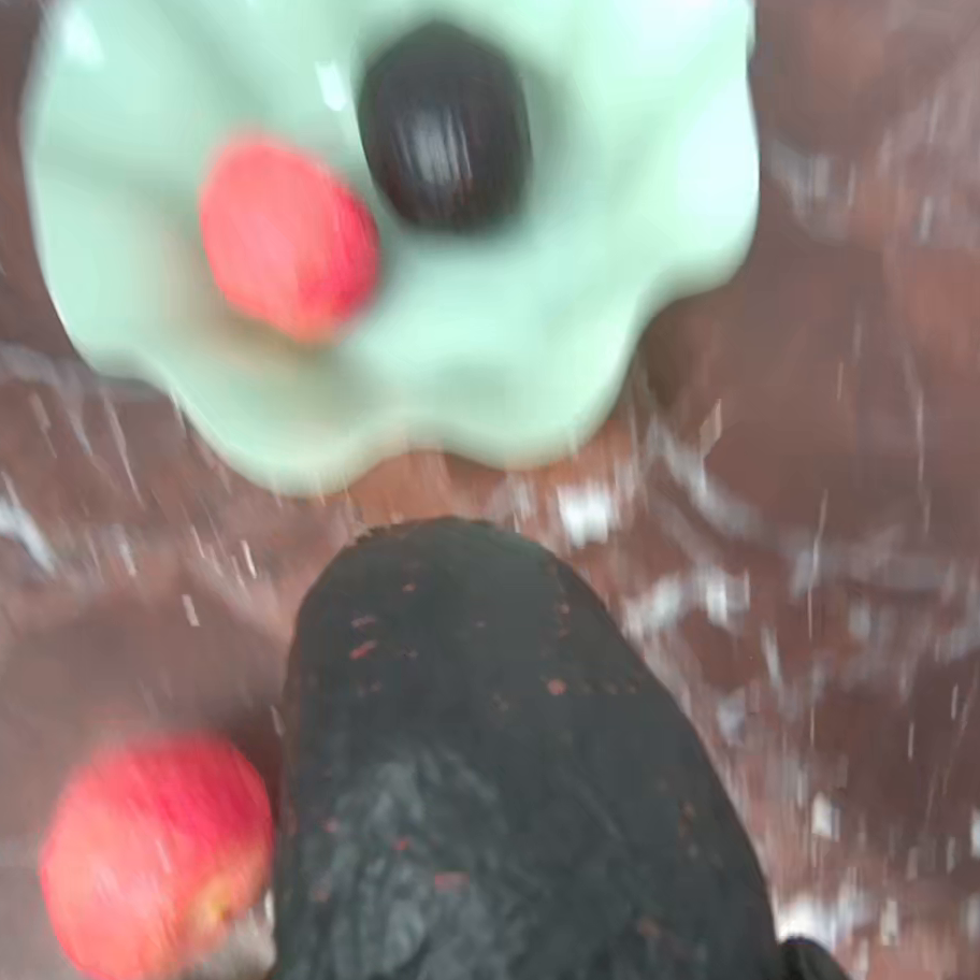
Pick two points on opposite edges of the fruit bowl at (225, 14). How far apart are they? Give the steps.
Physical span ≈ 21.6 cm
Edge pixels: (29, 198), (757, 198)
Span in pixels = 757 - 29 = 728 px
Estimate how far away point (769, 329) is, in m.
0.266
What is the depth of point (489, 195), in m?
0.231
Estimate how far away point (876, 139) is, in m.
0.281
